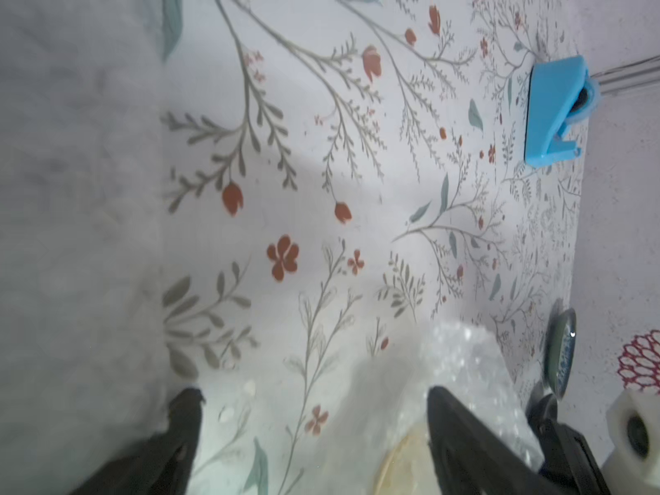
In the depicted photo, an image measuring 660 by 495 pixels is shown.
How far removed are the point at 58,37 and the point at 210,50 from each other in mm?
37

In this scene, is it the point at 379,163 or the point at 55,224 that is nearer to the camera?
the point at 55,224

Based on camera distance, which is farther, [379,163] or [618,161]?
[618,161]

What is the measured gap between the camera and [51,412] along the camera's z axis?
0.224 feet

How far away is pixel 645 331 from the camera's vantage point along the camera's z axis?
53.8 cm

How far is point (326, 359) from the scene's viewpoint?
5.10 inches

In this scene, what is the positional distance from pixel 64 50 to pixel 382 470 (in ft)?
0.702

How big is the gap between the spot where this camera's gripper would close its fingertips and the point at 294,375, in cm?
2.7

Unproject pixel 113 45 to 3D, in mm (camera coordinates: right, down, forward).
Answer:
(-58, -51, 73)

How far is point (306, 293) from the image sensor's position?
119mm

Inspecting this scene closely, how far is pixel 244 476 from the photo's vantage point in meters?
0.107

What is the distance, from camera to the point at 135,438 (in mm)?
78

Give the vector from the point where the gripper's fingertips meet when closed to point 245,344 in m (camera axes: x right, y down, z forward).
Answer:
(-0.030, -0.016, 0.007)

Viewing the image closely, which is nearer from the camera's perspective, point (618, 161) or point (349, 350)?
point (349, 350)

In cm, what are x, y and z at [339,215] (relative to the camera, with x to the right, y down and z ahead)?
(0.4, -1.4, 12.8)

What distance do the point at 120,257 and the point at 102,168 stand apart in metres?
0.023

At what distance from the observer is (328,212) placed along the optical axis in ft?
0.406

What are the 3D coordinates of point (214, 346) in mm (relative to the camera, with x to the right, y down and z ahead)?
(-40, 32, 96)

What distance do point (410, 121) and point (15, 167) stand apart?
0.159m

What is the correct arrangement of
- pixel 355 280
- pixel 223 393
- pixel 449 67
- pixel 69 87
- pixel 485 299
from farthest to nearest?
pixel 485 299
pixel 449 67
pixel 355 280
pixel 223 393
pixel 69 87

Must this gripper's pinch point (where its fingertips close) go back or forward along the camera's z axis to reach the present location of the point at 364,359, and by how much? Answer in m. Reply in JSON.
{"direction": "forward", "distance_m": 0.050}

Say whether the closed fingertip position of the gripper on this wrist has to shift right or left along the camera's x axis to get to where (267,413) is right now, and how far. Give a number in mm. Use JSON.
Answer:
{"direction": "left", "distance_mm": 24}

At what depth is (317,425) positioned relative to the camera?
0.129 metres

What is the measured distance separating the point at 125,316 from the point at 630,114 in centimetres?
87.2

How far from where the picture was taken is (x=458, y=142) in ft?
0.631

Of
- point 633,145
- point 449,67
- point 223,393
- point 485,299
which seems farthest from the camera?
point 633,145

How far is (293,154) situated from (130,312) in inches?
2.93
